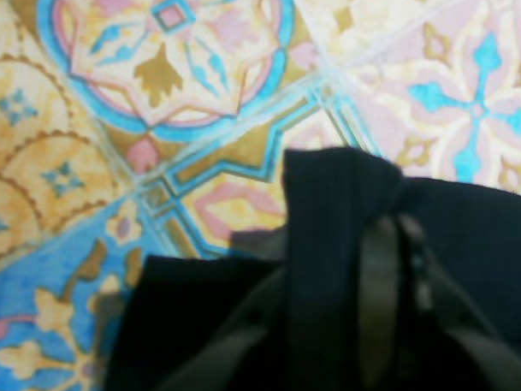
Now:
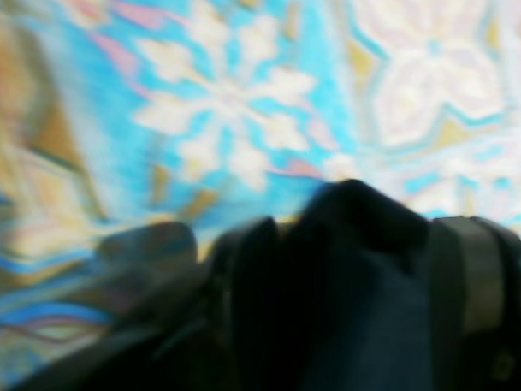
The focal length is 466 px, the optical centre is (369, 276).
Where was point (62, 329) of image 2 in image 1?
out of view
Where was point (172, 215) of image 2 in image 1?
out of view
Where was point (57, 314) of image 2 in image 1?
out of view
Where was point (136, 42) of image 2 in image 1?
out of view
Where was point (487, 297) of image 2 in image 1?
moved
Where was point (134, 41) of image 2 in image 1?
out of view
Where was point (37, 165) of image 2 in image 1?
out of view
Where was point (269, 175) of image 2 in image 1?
out of view
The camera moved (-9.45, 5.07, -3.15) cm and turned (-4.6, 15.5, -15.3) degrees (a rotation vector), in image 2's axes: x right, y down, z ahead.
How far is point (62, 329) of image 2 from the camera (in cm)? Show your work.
Same point in image 1: out of view, so can't triangulate
Depth ≈ 15.2 cm
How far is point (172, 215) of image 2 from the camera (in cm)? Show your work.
Same point in image 1: out of view, so can't triangulate
Depth ≈ 16.1 cm
